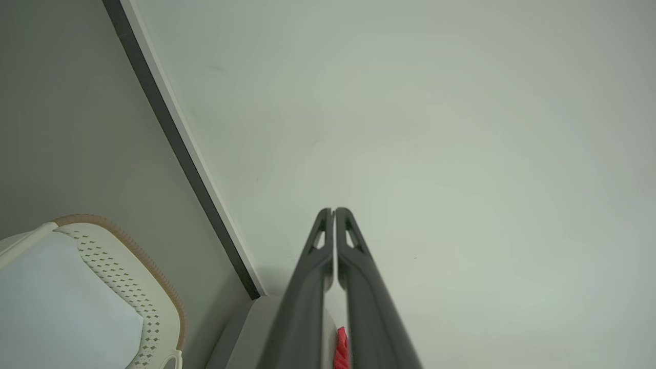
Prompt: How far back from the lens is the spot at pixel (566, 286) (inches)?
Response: Somewhere near 29.6 in.

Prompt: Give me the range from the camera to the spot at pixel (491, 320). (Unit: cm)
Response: Roughly 86.6 cm.

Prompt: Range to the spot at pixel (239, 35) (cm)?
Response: That's 50.6 cm.

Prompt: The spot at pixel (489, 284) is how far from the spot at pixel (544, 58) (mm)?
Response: approx 641 mm

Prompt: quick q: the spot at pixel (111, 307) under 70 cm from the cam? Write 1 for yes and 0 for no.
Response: 1

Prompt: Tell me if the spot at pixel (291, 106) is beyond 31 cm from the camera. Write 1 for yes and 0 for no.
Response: 1

